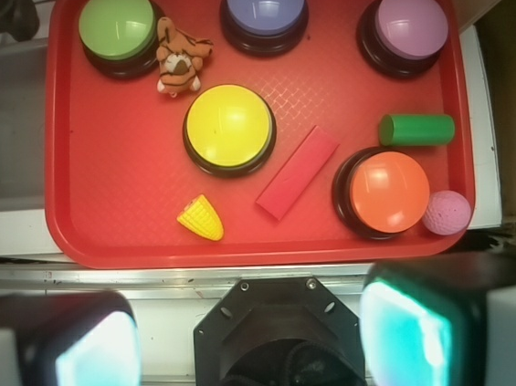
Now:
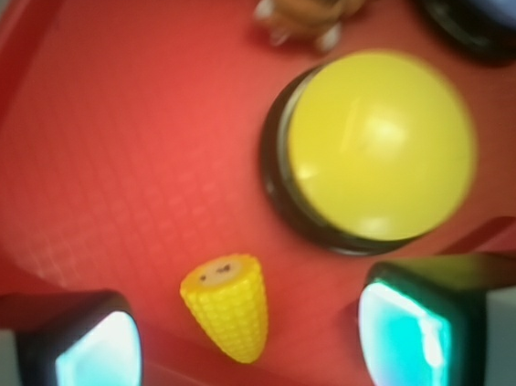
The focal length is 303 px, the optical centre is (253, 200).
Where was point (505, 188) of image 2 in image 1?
[316, 111]
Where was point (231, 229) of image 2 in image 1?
[191, 188]
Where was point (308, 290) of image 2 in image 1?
[236, 200]
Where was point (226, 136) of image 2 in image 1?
[171, 149]
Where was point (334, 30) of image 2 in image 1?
[196, 79]
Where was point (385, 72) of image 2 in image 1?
[217, 95]
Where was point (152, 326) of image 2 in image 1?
[175, 245]
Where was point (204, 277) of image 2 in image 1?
[184, 211]
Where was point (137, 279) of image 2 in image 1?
[160, 228]
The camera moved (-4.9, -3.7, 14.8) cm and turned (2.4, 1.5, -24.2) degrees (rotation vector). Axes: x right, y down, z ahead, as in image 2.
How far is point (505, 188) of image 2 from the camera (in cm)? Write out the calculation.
Same point in image 1: (316, 111)
Lens distortion: too large to triangulate
Estimated depth ≈ 14.5 cm
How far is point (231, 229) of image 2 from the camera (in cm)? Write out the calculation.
Same point in image 1: (191, 188)
Lens distortion: small
With the camera's turn undone = (191, 188) rotated by (-2.4, -1.5, 24.2) degrees = (191, 174)
Shift in y = 174 - 229 = -55 px
Pixels from centre = 174 - 200 = -26 px
Depth = (focal length * move down - pixels from centre * move ahead) / shift = (303 * (-3.7) - (-26) * 14.8) / (-55) = (-1121.1 - (-384.8)) / (-55) = -736.3 / (-55) = 13.4 cm
